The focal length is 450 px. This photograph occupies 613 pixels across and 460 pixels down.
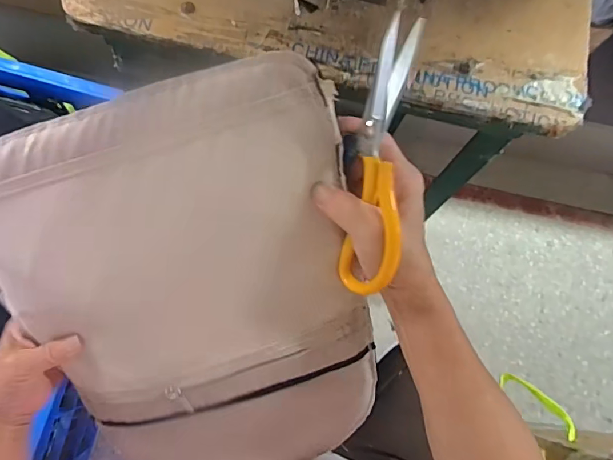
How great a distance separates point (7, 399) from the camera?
0.326 meters

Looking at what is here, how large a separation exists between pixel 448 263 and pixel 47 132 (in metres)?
1.100

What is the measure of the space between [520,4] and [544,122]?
0.120 metres

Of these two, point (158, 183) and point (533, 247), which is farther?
point (533, 247)

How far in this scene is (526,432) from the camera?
348 mm

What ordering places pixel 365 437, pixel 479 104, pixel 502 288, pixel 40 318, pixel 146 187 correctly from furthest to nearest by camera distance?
pixel 502 288
pixel 365 437
pixel 479 104
pixel 40 318
pixel 146 187

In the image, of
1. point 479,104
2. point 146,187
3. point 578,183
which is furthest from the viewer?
point 578,183

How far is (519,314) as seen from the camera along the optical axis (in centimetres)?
121.7

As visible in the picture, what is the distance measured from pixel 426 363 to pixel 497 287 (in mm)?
964

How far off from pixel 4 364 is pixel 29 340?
26mm

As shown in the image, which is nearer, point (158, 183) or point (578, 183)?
point (158, 183)

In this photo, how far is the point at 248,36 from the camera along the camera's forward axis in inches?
16.17

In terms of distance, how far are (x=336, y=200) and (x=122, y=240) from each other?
156 mm

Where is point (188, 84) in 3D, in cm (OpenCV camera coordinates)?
(-8.0, -9.6, 29.6)

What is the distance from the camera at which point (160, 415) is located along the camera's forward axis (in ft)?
1.259

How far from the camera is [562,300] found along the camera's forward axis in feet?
4.093

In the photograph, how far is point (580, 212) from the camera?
4.311ft

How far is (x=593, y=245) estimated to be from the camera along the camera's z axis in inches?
51.29

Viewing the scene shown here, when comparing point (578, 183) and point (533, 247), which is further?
point (578, 183)

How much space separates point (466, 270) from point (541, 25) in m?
0.847

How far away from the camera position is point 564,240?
1301 millimetres

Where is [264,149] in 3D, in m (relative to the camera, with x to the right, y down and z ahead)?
(-0.031, -0.055, 0.309)

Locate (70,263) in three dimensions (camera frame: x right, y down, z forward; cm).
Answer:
(-17.6, 2.5, 31.4)
